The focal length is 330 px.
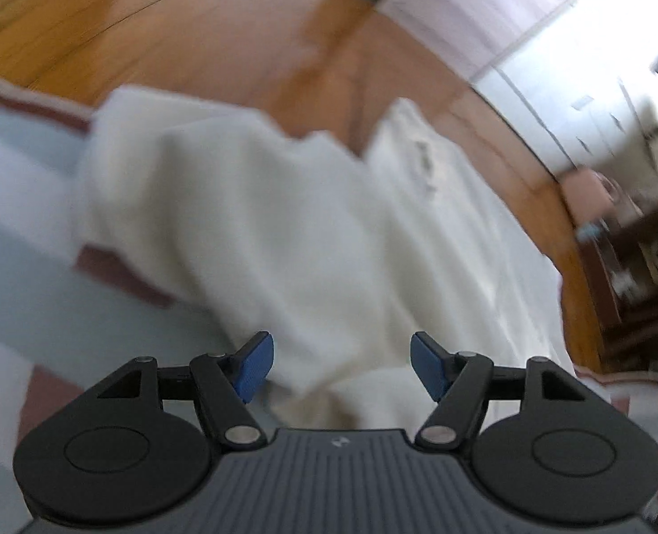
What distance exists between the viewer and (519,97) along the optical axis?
3.288 ft

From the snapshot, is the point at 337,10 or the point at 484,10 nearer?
the point at 337,10

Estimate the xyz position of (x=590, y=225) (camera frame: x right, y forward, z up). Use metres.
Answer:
(1.066, 1.039, 0.171)

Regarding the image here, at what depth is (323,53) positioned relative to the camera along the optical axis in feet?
1.499

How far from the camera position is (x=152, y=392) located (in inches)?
2.90

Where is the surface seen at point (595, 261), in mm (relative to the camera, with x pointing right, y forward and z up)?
(977, 932, 24)

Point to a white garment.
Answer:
[263, 217]

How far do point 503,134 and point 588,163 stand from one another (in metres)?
0.645

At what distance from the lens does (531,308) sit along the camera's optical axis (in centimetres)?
46.4

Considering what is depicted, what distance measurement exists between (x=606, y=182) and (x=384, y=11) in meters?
1.189

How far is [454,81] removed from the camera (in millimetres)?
912

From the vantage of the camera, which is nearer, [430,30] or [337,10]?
[337,10]

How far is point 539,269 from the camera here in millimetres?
570

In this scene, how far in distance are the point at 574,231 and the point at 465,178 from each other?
1.011m

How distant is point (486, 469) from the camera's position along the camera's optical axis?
49mm

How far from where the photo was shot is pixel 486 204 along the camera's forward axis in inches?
20.06

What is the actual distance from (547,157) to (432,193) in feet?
4.027

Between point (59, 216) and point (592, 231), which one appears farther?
point (592, 231)
